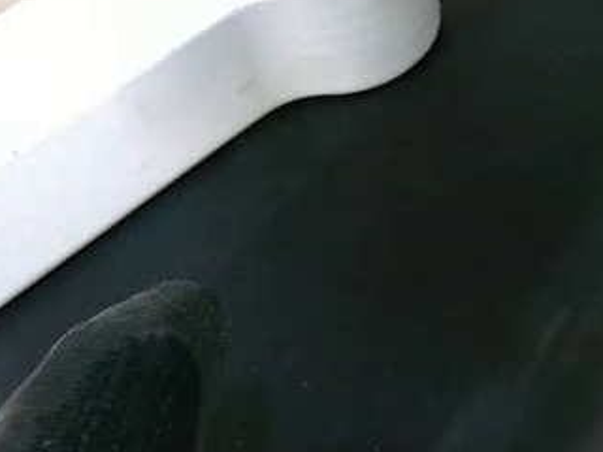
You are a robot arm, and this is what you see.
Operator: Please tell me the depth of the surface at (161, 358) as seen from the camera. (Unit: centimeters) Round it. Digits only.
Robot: 8
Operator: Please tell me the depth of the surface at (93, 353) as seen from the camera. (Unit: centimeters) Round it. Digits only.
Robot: 8
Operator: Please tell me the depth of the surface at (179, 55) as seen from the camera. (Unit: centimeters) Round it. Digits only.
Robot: 19
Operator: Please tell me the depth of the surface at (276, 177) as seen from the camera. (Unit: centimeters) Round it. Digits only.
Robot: 21
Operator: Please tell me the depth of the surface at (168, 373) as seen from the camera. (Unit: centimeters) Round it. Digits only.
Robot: 8
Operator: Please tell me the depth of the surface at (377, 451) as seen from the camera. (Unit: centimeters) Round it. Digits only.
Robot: 15
